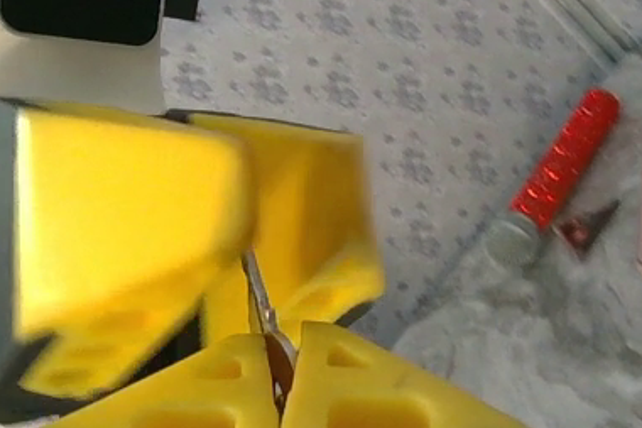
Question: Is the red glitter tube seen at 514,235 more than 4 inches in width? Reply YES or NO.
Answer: NO

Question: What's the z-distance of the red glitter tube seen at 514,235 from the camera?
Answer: around 24 inches

